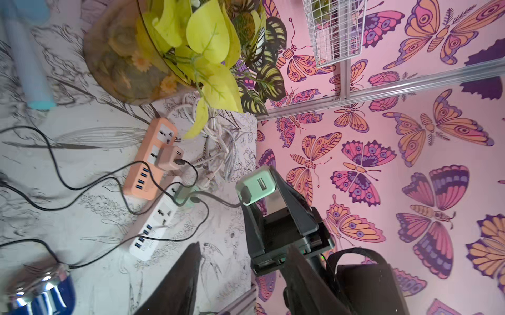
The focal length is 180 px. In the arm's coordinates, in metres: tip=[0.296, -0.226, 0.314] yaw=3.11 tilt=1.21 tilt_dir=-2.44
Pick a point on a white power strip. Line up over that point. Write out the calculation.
White power strip: at (151, 223)
Going straight down, the gripper lands at: (34, 219)
Offset right in the picture ≈ 0.145 m
Offset up in the picture ≈ -0.021 m
Picture right, in the arm's axes = (cos(yaw), sin(yaw)) = (cos(3.11), sin(3.11)) = (-1.000, 0.032)
Picture up, in the arm's axes = (-sin(yaw), cos(yaw)) = (-0.032, -1.000)
Move = offset right × picture right + offset up × picture up = 0.145 × (-1.000, 0.032) + (-0.021) × (-0.032, -1.000) = (-0.144, 0.026) m
New position = tip + move = (0.296, -0.226) + (-0.144, 0.026) = (0.152, -0.200) m
Length of the move = √((-0.144)² + 0.026²) = 0.146 m
Lined up before moving (within 0.02 m)? 0.146 ≥ 0.02, so no
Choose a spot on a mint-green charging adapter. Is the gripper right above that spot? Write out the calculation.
Mint-green charging adapter: at (258, 182)
Going straight down, the gripper lands at: (34, 219)
Offset right in the picture ≈ 0.083 m
Offset up in the picture ≈ 0.041 m
Picture right, in the arm's axes = (cos(yaw), sin(yaw)) = (cos(3.11), sin(3.11)) = (-1.000, 0.032)
Picture up, in the arm's axes = (-sin(yaw), cos(yaw)) = (-0.032, -1.000)
Move = offset right × picture right + offset up × picture up = 0.083 × (-1.000, 0.032) + 0.041 × (-0.032, -1.000) = (-0.084, -0.038) m
New position = tip + move = (0.296, -0.226) + (-0.084, -0.038) = (0.212, -0.264) m
Length of the move = √((-0.084)² + (-0.038)²) = 0.092 m
Lined up (within 0.02 m)? 0.092 ≥ 0.02, so no
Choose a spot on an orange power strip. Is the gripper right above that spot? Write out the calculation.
Orange power strip: at (139, 186)
Going straight down, the gripper lands at: (34, 219)
Offset right in the picture ≈ 0.115 m
Offset up in the picture ≈ 0.043 m
Picture right, in the arm's axes = (cos(yaw), sin(yaw)) = (cos(3.11), sin(3.11)) = (-1.000, 0.032)
Picture up, in the arm's axes = (-sin(yaw), cos(yaw)) = (-0.032, -1.000)
Move = offset right × picture right + offset up × picture up = 0.115 × (-1.000, 0.032) + 0.043 × (-0.032, -1.000) = (-0.116, -0.039) m
New position = tip + move = (0.296, -0.226) + (-0.116, -0.039) = (0.180, -0.265) m
Length of the move = √((-0.116)² + (-0.039)²) = 0.122 m
Lined up (within 0.02 m)? 0.122 ≥ 0.02, so no
